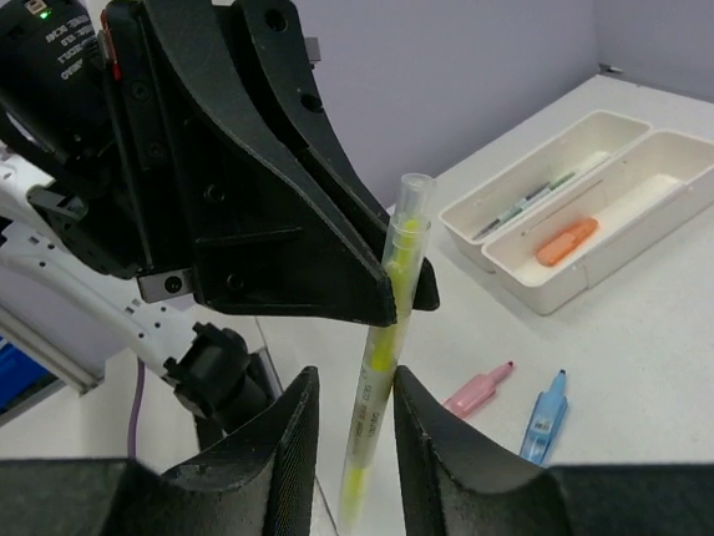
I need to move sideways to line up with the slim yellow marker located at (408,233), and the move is 12 millimeters to the right.
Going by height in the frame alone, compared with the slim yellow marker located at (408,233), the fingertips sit lower.
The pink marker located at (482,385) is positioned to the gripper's right.
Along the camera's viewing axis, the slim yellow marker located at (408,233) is 114 millimeters out.
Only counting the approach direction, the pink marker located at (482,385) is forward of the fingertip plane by 177 millimeters.
